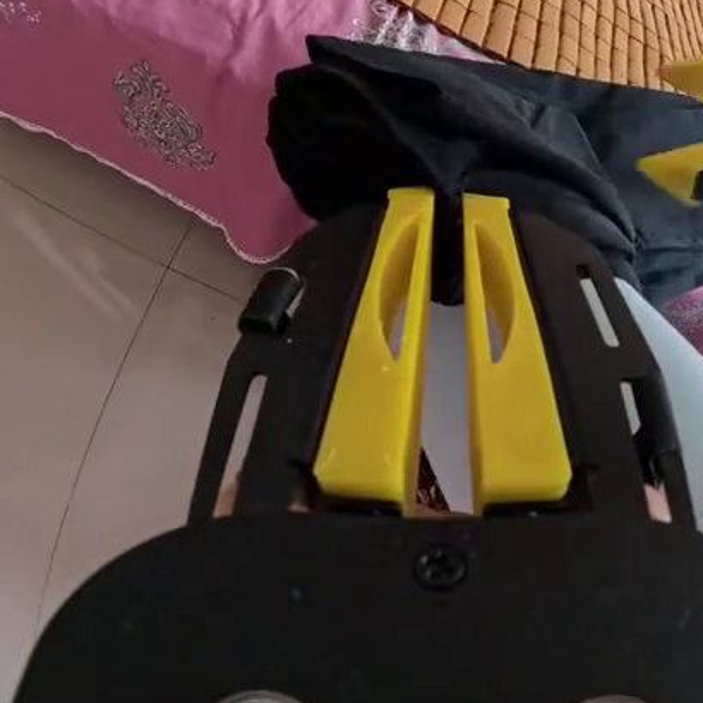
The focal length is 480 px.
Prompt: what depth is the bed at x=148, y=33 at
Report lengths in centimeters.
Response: 32.9 cm

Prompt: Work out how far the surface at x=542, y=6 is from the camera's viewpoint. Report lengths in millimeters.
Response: 384 mm

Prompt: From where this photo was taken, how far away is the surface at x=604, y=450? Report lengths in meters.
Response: 0.067 m

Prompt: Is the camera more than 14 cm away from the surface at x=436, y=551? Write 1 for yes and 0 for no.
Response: 0

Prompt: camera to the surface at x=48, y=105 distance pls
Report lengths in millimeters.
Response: 501 mm

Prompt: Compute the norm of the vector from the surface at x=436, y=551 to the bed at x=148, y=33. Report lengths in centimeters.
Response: 42.6 cm

